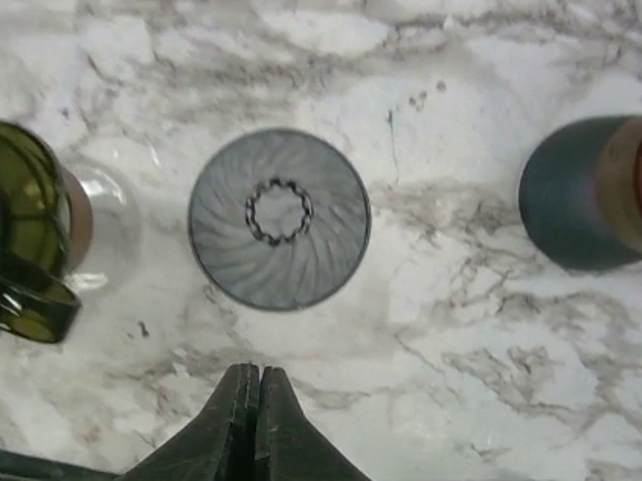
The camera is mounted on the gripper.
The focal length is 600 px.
Prompt: 50 millimetres of clearance, enough for the grey ribbed disc? Reply YES or NO.
Response: NO.

Prompt: distance camera the grey ribbed disc
I need it in mm.
Response: 359

